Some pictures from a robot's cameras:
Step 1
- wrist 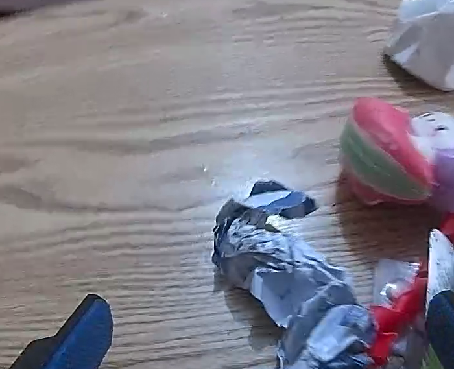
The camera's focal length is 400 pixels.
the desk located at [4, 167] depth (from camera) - 19.1 cm
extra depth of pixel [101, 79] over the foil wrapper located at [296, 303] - 11.1 cm
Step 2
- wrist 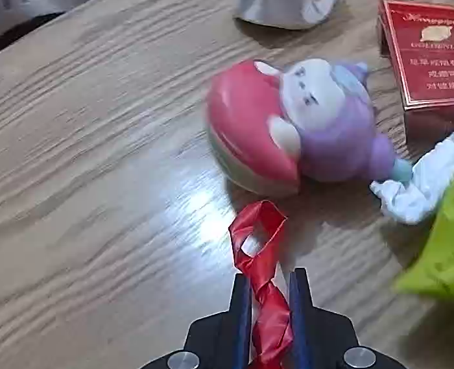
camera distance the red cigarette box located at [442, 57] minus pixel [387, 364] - 9.0 cm
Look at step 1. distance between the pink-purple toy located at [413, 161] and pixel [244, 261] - 7.1 cm
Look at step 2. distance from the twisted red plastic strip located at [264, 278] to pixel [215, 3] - 20.8 cm
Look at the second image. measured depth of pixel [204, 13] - 25.1 cm
